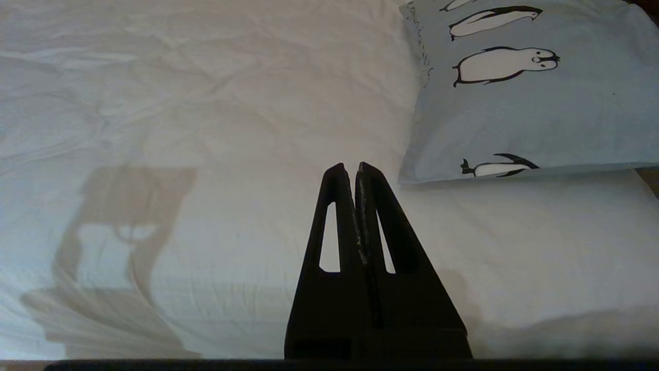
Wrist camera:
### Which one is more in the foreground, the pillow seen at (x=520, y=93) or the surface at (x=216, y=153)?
Pretty sure it's the pillow seen at (x=520, y=93).

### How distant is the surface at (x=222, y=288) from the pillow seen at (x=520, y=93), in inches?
16 in or so.

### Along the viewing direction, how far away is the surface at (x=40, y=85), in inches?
About 23 in from the camera.

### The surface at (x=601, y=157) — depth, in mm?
Depth: 363 mm.

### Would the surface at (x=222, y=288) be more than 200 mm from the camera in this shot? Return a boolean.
True

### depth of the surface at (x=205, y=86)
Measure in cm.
Estimated at 60 cm.

